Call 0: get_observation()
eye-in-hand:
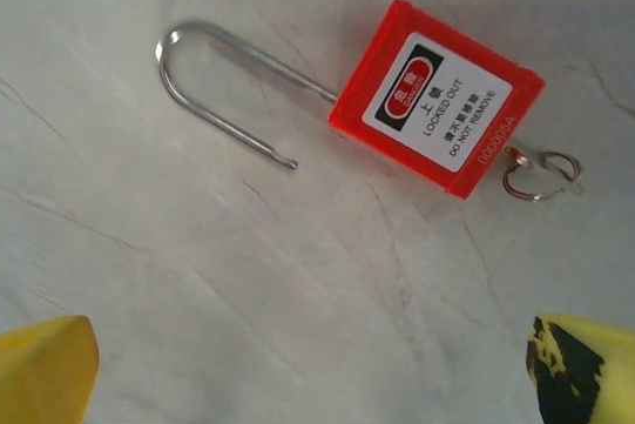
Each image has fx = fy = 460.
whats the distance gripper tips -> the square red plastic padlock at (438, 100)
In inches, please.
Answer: 2.7
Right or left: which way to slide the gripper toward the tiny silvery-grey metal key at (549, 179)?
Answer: right
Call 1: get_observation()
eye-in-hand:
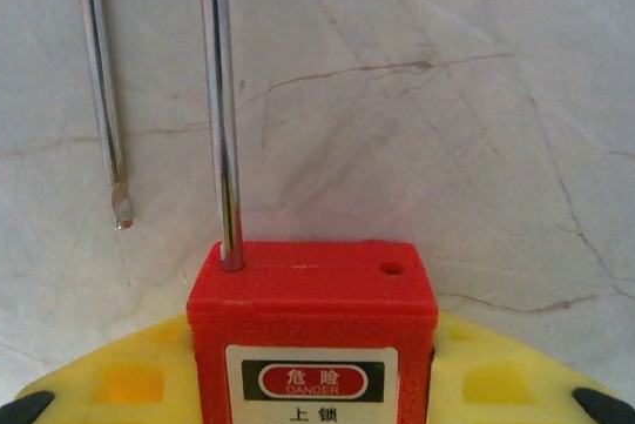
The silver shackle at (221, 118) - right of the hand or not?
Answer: no
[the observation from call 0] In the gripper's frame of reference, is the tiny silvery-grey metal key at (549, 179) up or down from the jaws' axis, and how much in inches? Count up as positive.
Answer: +0.2
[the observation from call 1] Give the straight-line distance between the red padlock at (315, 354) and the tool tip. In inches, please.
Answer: 1.0
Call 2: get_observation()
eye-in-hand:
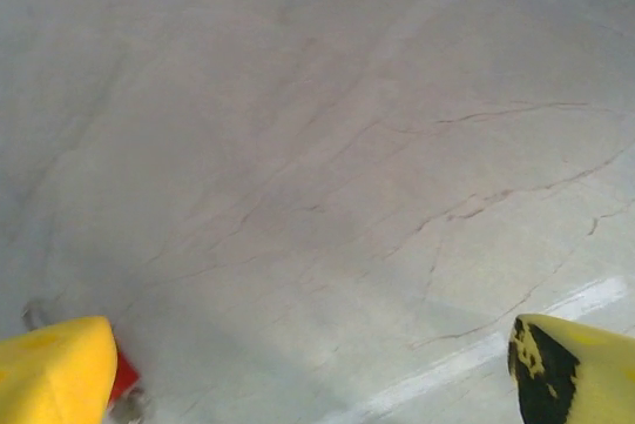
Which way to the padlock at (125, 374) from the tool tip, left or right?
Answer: left
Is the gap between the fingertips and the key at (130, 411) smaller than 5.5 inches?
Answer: no
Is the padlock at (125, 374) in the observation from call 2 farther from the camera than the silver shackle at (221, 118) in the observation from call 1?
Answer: yes
